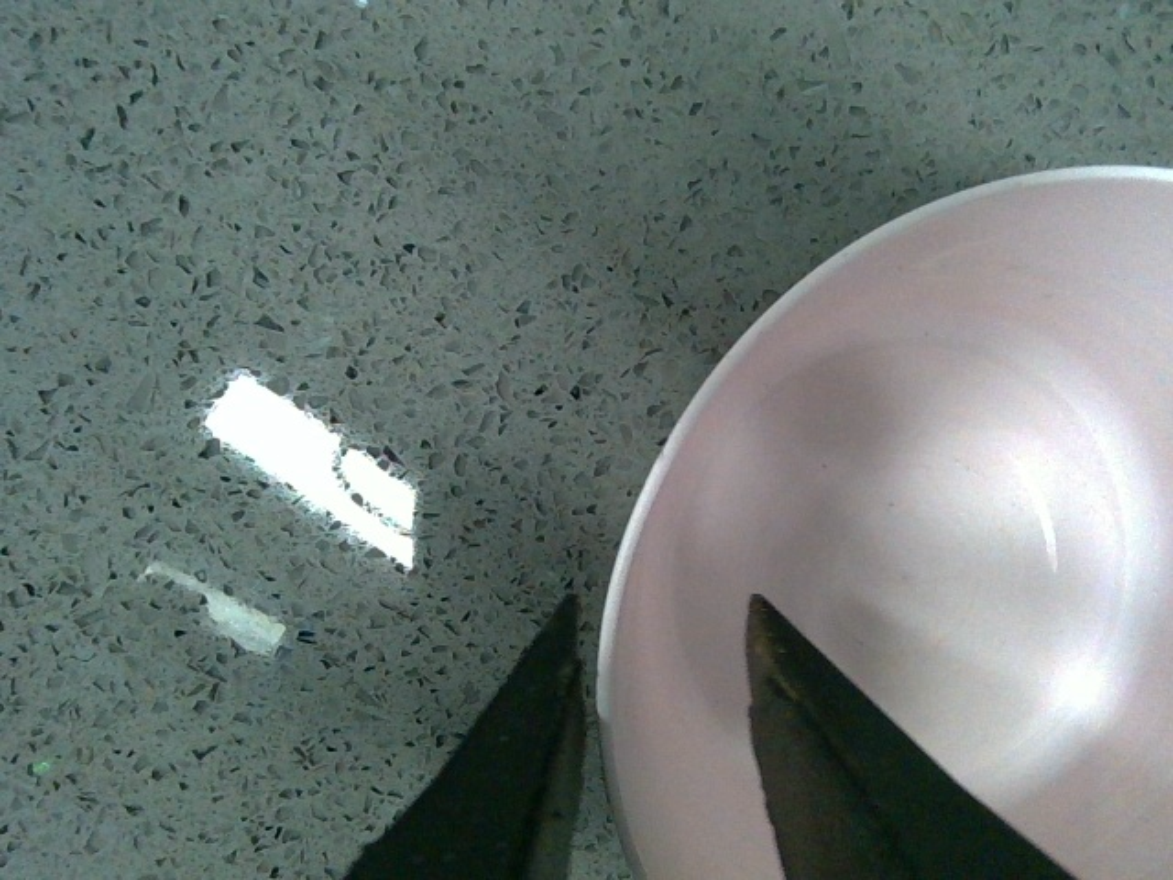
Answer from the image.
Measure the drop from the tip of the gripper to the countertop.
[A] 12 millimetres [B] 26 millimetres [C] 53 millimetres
[B]
